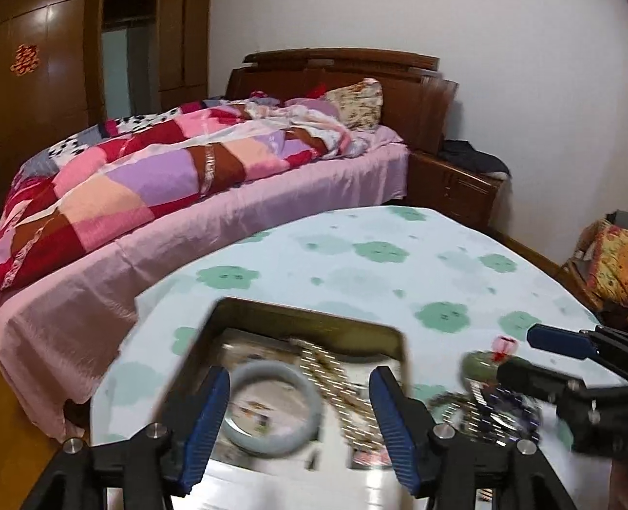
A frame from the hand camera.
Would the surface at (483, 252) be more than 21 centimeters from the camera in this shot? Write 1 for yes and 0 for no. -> 1
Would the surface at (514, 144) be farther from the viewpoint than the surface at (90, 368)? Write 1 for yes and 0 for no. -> 1
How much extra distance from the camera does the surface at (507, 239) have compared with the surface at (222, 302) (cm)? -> 146
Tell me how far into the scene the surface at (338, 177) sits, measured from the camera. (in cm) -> 119
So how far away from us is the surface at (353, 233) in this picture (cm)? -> 41
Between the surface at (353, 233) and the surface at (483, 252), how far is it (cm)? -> 20
